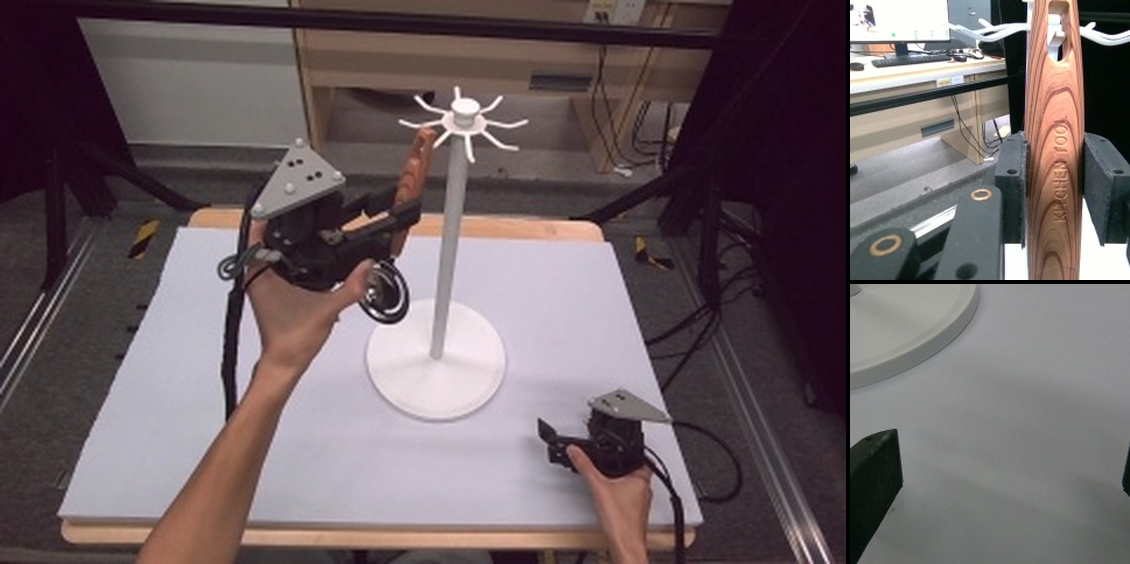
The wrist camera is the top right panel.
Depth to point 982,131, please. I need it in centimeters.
189.9 centimeters

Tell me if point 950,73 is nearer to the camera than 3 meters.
Yes

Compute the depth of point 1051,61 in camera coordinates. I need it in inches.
3.7 inches

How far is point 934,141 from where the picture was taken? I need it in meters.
2.373 meters

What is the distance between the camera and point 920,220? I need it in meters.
1.531 meters

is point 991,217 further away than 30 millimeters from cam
Yes

